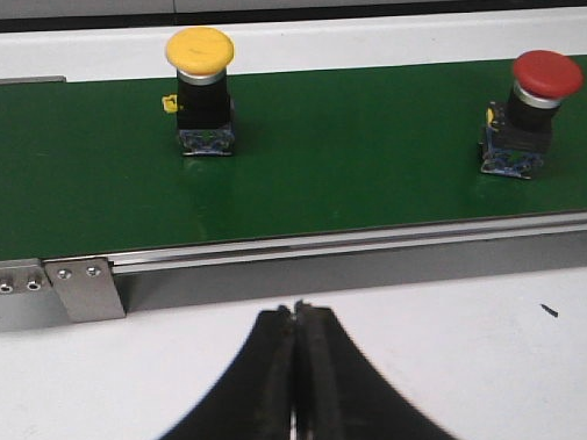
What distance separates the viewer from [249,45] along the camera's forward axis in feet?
1.82

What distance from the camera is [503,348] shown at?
1.240 feet

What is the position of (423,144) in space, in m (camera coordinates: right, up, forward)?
(0.088, 0.051, 0.387)

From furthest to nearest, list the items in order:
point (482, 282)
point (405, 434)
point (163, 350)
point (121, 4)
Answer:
point (121, 4), point (482, 282), point (163, 350), point (405, 434)

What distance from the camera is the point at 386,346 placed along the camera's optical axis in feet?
1.23

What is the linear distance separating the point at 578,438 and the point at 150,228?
28.3 centimetres

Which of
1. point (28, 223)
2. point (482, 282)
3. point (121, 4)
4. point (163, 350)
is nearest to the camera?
point (28, 223)

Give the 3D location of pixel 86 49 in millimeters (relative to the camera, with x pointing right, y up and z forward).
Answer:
(-194, 160, 537)

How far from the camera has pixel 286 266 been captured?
407 millimetres

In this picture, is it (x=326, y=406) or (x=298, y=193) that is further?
(x=298, y=193)

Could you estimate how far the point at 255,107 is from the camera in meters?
0.40

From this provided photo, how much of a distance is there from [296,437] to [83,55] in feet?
1.66

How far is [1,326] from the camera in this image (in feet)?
1.19

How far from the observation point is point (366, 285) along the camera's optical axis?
402 millimetres

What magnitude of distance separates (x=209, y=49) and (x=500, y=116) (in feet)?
0.60

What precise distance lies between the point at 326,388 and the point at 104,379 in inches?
11.75

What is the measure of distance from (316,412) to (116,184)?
0.29 metres

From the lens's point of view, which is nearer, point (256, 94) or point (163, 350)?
point (163, 350)

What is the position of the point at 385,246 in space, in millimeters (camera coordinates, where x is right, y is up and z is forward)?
(57, -17, 356)

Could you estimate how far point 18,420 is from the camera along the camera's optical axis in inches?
13.00

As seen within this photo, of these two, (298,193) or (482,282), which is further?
(482,282)

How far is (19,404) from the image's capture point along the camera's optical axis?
13.21 inches

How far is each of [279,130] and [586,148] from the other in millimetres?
209
